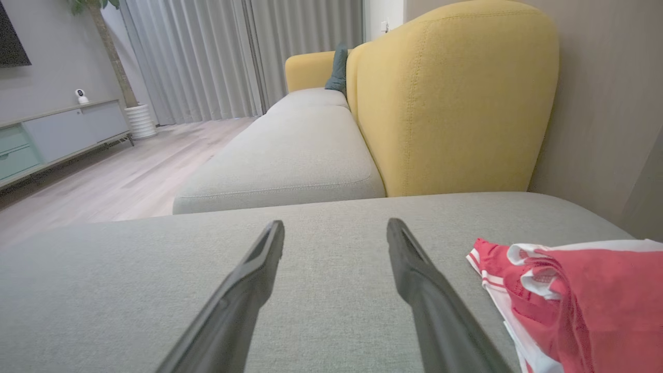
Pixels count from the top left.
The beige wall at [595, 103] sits 42.0 centimeters from the camera.
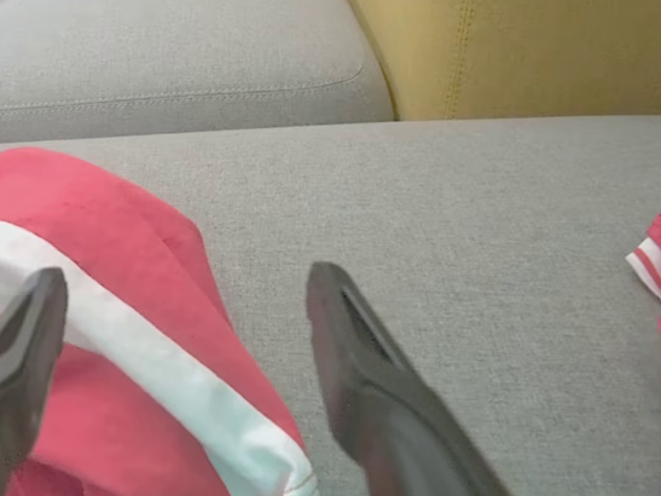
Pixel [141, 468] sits 15.6 centimeters from the camera.
